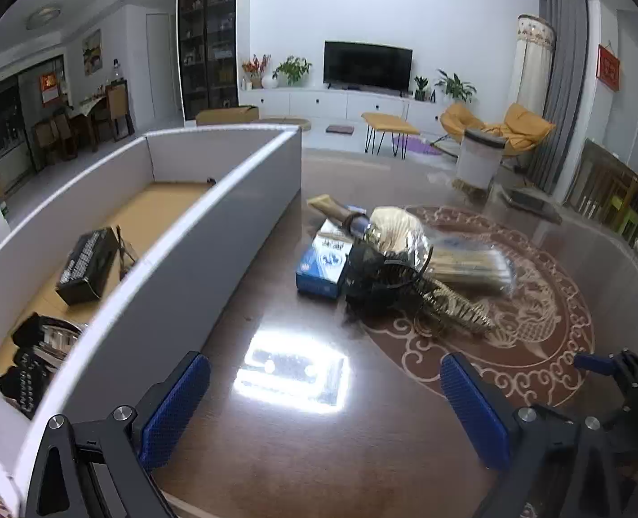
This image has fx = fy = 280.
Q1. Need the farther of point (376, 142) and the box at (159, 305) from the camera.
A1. It would be point (376, 142).

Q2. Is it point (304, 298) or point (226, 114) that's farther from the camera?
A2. Point (226, 114), it's more distant.

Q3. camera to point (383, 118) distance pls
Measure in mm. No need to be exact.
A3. Roughly 1872 mm.

